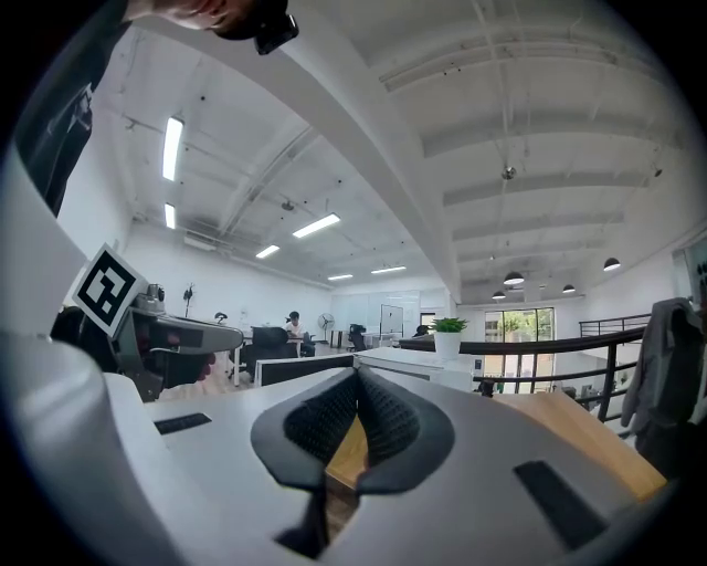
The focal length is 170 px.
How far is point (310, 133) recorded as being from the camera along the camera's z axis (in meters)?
1.930

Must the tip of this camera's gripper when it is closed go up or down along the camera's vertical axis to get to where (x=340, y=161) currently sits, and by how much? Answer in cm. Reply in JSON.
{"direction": "up", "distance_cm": 230.1}

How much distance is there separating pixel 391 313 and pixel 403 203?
16.479 feet

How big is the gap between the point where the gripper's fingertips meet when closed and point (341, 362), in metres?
0.546

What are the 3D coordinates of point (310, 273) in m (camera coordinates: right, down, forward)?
(-2.022, -0.508, 7.113)

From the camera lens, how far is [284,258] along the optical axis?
6.319 metres

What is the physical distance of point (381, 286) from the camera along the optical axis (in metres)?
7.086

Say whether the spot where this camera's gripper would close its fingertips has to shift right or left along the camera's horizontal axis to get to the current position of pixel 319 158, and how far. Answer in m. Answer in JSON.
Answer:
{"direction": "left", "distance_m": 0.668}

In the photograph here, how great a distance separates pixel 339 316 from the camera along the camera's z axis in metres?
7.537

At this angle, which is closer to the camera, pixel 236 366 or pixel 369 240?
pixel 236 366

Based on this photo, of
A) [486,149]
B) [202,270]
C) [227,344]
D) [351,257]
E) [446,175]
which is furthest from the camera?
[351,257]

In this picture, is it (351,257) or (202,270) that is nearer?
(202,270)

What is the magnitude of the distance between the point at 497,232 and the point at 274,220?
6433mm

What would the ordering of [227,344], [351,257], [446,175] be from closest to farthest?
1. [227,344]
2. [446,175]
3. [351,257]

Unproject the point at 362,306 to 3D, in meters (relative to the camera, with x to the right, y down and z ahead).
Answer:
(0.232, 0.930, 7.191)

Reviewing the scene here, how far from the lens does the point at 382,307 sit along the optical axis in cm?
584.2

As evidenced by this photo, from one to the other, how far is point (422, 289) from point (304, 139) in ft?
19.839

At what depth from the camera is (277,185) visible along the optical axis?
3.084 metres

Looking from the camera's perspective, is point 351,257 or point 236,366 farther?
point 351,257

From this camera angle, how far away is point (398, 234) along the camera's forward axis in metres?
5.116

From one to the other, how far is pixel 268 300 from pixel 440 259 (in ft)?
19.460

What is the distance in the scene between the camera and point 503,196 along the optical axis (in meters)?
2.739

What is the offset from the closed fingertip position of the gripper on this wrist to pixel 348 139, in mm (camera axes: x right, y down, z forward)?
(-50, -972, 756)

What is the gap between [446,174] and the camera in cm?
272.4

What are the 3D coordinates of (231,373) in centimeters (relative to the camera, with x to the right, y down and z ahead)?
(-236.4, 164.6, 249.4)

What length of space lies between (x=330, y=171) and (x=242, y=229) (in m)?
3.650

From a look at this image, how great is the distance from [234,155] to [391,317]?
20.564ft
